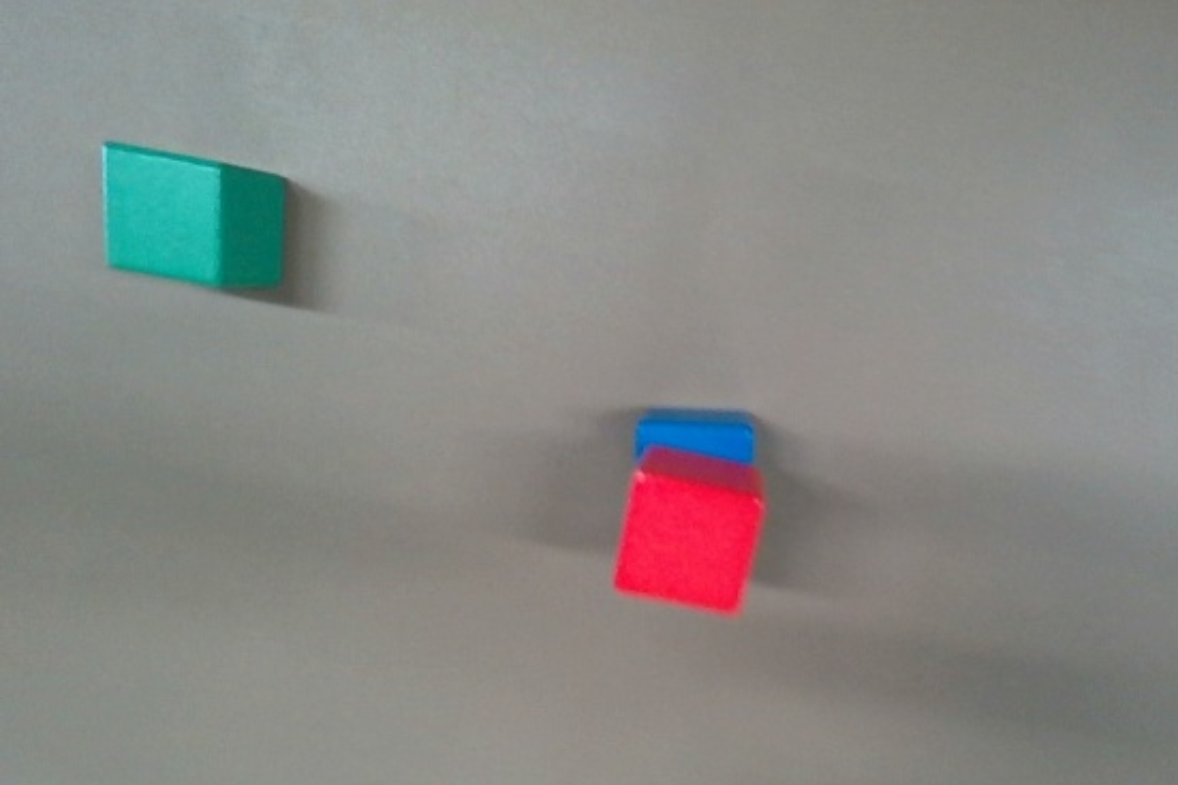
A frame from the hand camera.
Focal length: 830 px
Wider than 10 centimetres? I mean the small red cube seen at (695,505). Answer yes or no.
No

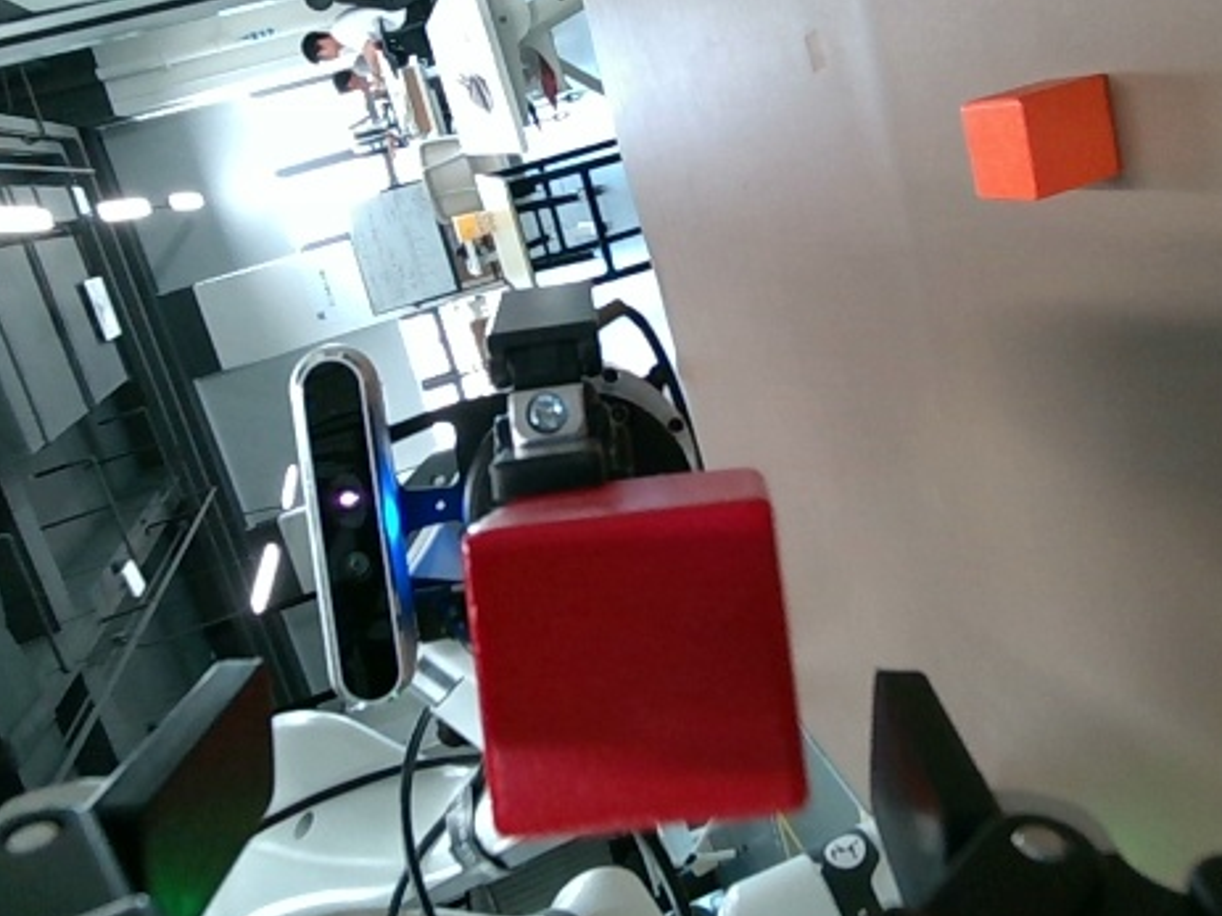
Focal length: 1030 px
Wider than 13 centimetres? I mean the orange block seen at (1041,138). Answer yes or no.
No

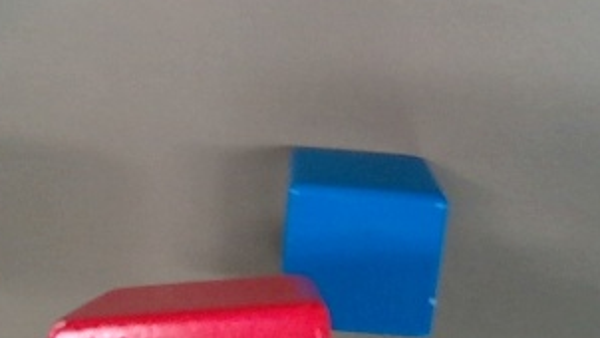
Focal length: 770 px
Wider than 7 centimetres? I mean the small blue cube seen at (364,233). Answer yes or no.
No

